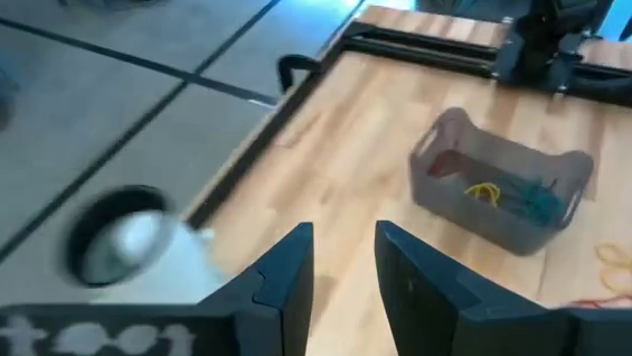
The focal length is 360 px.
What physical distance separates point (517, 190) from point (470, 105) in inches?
7.45

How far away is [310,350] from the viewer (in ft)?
1.408

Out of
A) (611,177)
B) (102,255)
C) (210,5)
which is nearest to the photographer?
(102,255)

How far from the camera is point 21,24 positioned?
319.8 centimetres

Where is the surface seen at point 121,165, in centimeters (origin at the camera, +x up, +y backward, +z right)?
(6.9, -193.8, -105.0)

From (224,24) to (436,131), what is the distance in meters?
2.598

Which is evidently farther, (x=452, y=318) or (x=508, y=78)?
(x=508, y=78)

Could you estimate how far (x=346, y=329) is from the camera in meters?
0.438

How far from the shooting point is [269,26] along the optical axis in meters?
2.607

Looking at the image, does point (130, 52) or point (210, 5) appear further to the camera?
point (210, 5)

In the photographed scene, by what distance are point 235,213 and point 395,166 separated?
26.3cm

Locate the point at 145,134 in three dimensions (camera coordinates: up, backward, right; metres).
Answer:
(0.246, -2.058, -0.973)

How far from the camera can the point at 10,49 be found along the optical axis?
292.1 centimetres

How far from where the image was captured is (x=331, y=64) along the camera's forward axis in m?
0.761

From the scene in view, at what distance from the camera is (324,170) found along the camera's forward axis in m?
0.592

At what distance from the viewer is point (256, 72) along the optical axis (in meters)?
2.275

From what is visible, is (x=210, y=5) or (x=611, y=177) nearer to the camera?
(x=611, y=177)

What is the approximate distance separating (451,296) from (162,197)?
1.104ft

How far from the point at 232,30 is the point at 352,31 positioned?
2121mm

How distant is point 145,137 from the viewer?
205.1cm

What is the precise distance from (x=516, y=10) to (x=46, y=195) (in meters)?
2.859

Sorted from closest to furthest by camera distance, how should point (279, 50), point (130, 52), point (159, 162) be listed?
point (159, 162) → point (279, 50) → point (130, 52)

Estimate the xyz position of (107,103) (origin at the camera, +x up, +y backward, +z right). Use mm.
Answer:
(479, -2305, -1340)
